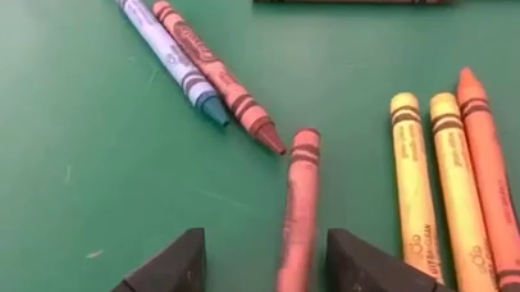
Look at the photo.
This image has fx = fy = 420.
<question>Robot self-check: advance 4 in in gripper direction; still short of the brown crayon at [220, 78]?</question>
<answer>no</answer>
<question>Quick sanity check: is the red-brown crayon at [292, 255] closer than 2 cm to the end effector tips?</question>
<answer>yes</answer>
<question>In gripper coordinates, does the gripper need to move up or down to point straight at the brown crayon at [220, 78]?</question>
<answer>up</answer>
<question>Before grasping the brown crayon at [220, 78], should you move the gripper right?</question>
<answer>no</answer>
